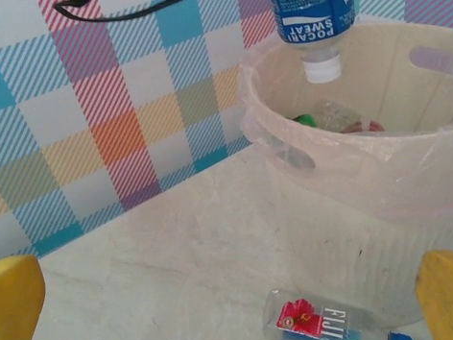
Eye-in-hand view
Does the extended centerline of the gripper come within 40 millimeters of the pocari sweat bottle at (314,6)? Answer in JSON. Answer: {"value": false}
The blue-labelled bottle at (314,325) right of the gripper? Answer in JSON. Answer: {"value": true}
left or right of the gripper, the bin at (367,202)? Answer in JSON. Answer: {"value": "right"}
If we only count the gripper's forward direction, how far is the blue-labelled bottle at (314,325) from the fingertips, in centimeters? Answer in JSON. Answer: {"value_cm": 21.4}
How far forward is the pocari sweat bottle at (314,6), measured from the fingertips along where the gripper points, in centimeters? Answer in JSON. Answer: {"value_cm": 22.1}
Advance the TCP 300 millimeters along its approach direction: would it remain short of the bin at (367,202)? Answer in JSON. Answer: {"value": false}
